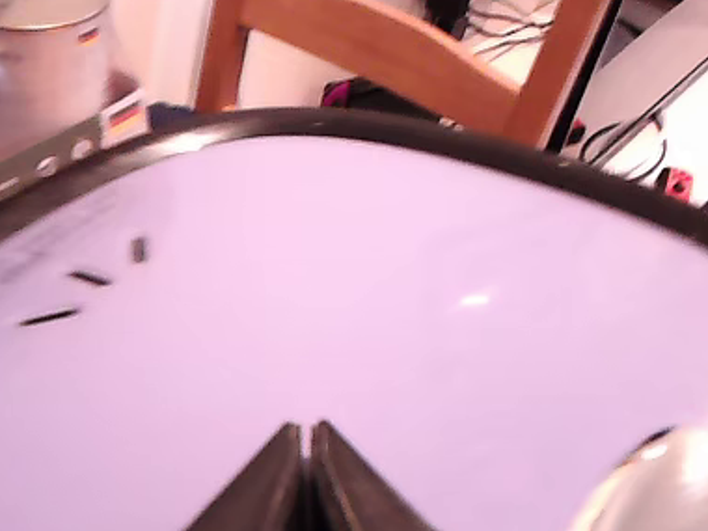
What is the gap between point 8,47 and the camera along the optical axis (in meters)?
0.434

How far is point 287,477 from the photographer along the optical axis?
11.0cm

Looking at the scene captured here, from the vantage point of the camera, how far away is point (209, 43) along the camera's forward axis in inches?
30.61

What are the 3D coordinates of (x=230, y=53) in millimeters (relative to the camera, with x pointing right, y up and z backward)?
(-115, 198, -774)

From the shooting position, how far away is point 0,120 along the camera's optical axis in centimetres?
44.3

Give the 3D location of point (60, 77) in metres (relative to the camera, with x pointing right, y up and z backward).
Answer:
(-0.164, 0.106, -0.459)

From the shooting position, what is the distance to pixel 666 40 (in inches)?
57.06

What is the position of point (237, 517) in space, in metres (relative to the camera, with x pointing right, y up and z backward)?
(-0.014, -0.030, -0.099)

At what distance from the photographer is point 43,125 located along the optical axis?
18.32 inches

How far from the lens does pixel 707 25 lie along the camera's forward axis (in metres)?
1.521

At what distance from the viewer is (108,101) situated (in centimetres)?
50.2

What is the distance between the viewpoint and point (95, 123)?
1.626 ft
